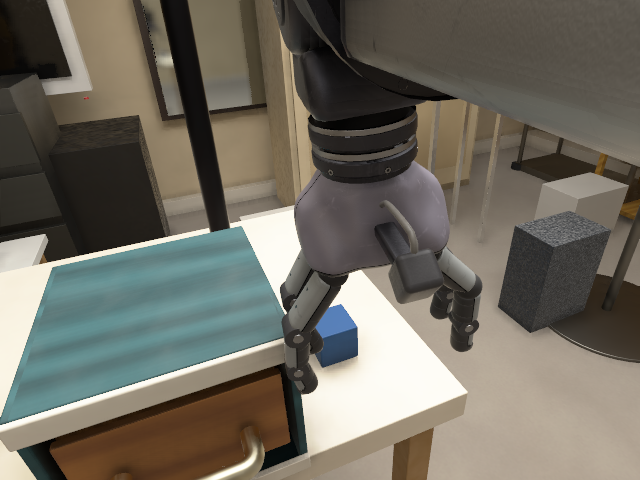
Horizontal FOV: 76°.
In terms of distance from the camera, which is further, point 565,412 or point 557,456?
point 565,412

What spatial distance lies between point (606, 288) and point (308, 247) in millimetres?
2026

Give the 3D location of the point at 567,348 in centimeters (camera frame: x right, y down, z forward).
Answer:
(93.3, 40.9, 153.1)

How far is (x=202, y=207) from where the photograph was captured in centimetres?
277.1

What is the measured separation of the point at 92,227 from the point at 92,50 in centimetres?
105.5

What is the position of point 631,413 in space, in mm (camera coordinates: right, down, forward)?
(985, 549, 1284)

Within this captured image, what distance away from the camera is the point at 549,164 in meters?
3.025

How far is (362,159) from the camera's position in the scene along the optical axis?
205mm

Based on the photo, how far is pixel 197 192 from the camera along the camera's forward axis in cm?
277.3

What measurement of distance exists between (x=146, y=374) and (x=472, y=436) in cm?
123.5

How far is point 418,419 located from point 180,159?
251.4 cm

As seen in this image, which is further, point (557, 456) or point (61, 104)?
point (61, 104)

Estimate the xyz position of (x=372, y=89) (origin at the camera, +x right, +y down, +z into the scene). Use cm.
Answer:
(2.4, -6.9, 18.6)

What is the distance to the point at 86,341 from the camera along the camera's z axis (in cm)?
32.0

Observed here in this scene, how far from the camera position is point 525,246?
60.15 inches

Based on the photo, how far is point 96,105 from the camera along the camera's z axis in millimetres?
2328

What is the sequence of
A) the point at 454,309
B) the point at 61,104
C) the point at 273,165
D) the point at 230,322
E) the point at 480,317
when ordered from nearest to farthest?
the point at 454,309 → the point at 230,322 → the point at 480,317 → the point at 61,104 → the point at 273,165

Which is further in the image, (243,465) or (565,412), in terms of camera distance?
(565,412)

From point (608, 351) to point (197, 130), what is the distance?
1.632 metres

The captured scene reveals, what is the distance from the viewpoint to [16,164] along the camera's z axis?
4.851 ft

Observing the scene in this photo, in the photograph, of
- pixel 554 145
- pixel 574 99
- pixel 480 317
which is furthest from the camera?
pixel 554 145

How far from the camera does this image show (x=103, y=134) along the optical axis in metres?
1.896

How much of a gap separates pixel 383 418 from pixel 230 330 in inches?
8.59
